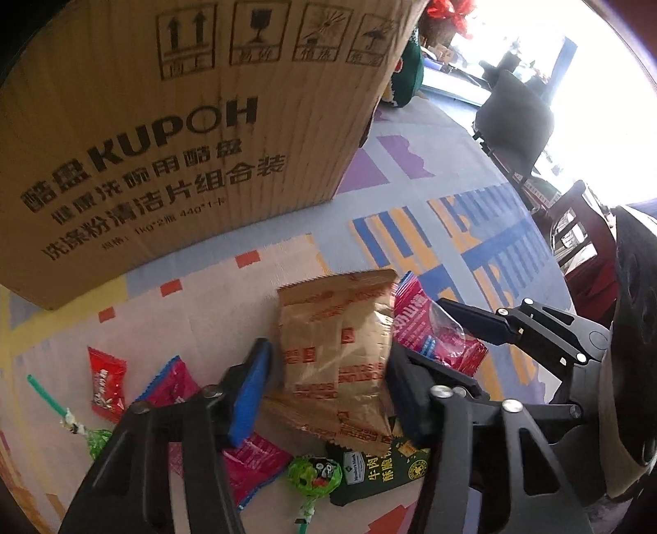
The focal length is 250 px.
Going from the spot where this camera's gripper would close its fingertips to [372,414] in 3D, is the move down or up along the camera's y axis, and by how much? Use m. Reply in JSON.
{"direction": "down", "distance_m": 0.021}

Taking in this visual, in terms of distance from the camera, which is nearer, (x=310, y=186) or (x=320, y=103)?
(x=320, y=103)

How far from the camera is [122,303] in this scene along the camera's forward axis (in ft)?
0.385

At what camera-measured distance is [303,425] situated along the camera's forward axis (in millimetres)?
104

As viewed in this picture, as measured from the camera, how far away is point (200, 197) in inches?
4.18

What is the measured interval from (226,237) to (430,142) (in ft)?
0.824

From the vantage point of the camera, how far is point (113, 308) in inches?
4.51

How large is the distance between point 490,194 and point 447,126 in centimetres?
12.7

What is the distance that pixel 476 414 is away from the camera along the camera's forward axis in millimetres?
63

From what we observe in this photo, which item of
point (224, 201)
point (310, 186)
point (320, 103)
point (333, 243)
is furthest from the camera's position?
point (333, 243)

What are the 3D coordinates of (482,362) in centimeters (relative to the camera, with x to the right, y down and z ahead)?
(12.0, 6.3, 15.8)

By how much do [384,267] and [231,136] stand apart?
0.124 m

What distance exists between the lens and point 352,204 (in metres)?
0.181

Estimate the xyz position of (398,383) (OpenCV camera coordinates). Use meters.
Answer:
(0.027, 0.038, 0.085)

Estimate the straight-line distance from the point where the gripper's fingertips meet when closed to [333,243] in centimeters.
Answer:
6.8

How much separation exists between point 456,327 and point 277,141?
0.135 metres

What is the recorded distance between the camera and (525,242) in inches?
9.03

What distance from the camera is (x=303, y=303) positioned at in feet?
0.394

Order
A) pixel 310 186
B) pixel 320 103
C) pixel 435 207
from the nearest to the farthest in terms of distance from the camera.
1. pixel 320 103
2. pixel 310 186
3. pixel 435 207

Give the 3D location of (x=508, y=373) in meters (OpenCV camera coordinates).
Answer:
(0.154, 0.079, 0.160)

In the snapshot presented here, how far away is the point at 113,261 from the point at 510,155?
148.9cm

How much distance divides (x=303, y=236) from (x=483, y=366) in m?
0.165

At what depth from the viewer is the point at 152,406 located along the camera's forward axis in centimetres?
6.4

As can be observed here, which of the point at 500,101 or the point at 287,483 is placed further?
the point at 500,101

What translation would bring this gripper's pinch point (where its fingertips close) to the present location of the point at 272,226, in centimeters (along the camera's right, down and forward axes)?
(-3.4, -6.9, 2.8)

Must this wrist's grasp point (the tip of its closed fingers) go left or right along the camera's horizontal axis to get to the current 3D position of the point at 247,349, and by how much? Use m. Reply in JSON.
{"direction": "left", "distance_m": 0.042}

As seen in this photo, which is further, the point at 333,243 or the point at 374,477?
the point at 333,243
